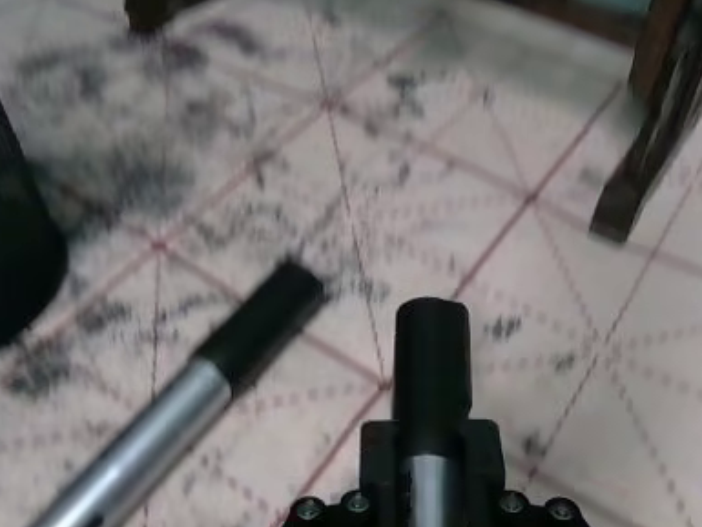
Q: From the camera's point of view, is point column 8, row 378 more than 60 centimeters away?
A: no
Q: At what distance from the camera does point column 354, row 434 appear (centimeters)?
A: 21.0 centimeters
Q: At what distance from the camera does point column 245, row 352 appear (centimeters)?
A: 21.6 centimeters
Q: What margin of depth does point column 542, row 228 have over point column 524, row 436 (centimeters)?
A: 5.4 centimeters
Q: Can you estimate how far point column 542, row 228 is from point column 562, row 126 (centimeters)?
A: 6.4 centimeters
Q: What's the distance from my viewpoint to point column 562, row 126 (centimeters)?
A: 30.1 centimeters
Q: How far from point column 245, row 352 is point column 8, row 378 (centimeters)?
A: 7.5 centimeters
